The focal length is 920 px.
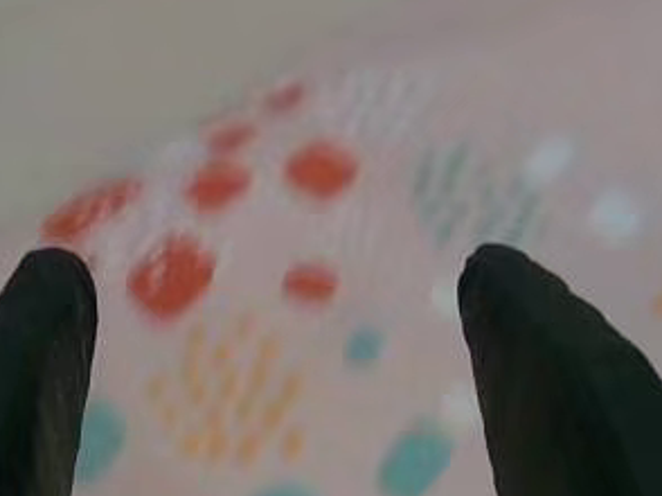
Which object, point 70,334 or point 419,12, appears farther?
point 419,12

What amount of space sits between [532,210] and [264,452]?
144 mm

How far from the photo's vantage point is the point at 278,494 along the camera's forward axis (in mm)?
292

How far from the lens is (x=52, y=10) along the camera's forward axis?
72.9cm

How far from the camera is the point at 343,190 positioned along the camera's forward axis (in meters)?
0.377

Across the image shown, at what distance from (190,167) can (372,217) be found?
8.5cm

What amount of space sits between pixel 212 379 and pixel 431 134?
149 millimetres

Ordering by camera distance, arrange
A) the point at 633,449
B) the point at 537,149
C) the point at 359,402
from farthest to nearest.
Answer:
the point at 537,149 → the point at 359,402 → the point at 633,449

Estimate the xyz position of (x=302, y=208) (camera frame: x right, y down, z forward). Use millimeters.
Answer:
(-12, -16, 371)

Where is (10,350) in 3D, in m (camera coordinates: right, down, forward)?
(-0.028, 0.009, 0.079)

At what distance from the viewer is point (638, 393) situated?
0.081 metres

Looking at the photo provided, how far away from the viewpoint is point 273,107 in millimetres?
428

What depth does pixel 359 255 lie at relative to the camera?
0.353m

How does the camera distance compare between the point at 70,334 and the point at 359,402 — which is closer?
the point at 70,334

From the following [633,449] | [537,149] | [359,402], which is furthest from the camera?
[537,149]

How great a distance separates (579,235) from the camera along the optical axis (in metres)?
0.360

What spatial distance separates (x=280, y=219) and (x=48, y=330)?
0.283m

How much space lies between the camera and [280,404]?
1.021 ft

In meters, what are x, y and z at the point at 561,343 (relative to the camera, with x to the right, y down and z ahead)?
(0.021, 0.009, 0.088)

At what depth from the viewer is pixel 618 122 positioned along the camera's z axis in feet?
1.312

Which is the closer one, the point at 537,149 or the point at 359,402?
the point at 359,402

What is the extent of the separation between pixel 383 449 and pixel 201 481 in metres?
0.059
